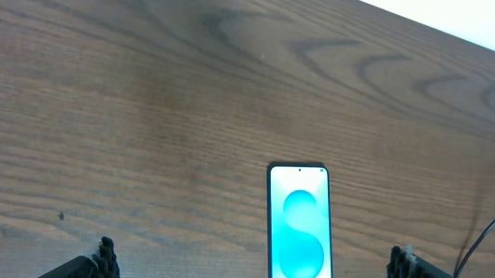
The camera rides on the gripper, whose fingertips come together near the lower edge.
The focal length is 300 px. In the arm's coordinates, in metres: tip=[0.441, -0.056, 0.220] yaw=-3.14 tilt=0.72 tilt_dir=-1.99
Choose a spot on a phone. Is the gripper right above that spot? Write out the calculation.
Phone: pixel (300, 234)
Where the gripper would land: (177, 233)
Gap right in the picture: about 0.132 m
Gap up in the picture: about -0.001 m
Picture right, in the arm's axes = (cos(yaw), sin(yaw)) = (cos(-3.14), sin(-3.14)) = (-1.000, -0.002)
Picture up, in the arm's axes = (-sin(yaw), cos(yaw)) = (0.002, -1.000)
Move = gap right * picture right + gap up * picture up = 0.132 * (-1.000, -0.002) + (-0.001) * (0.002, -1.000) = (-0.132, 0.001) m
New position = tip + move = (0.441, -0.056) + (-0.132, 0.001) = (0.309, -0.055) m
Length of the move = sqrt((-0.132)^2 + 0.001^2) = 0.132 m
Lined up (within 0.02 m)? 0.132 >= 0.02, so no
